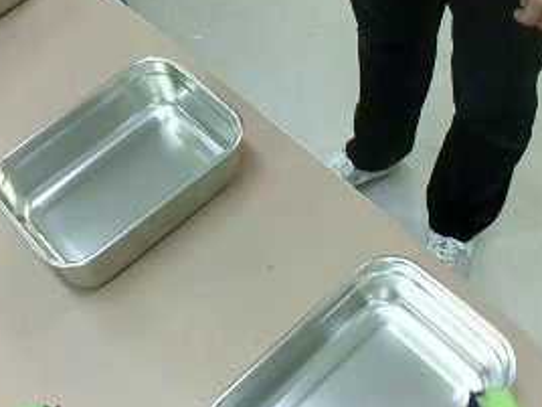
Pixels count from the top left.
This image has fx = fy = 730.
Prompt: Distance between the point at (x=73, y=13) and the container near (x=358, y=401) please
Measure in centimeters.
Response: Around 47.4 cm.

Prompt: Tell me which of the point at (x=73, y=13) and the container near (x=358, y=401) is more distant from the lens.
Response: My answer is the point at (x=73, y=13).

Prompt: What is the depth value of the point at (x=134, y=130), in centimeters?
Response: The camera is 61.5 cm from the point at (x=134, y=130).

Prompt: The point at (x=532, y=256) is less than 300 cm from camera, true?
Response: Yep.

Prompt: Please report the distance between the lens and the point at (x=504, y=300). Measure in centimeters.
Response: Close to 143.2 cm.

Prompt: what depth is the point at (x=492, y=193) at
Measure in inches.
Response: The depth is 52.3 in.

